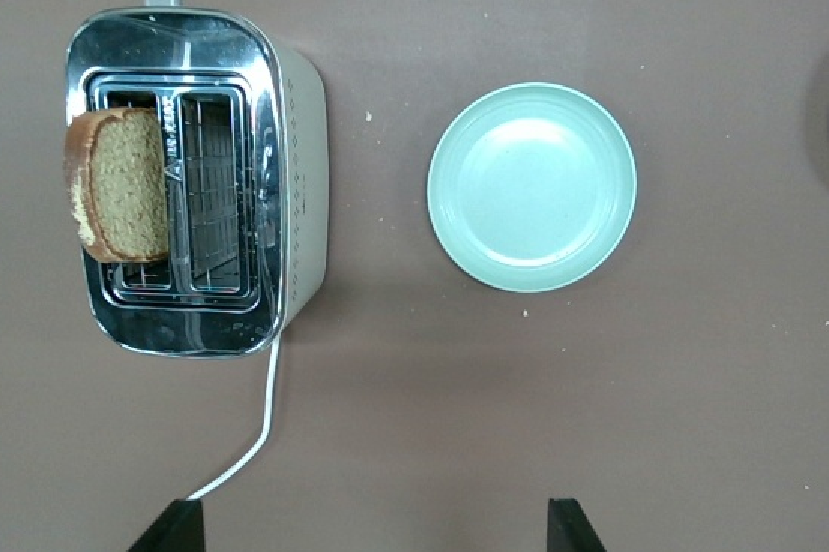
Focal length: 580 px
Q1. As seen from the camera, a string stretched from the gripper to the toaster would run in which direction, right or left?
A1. left

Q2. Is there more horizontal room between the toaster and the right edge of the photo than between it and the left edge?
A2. yes

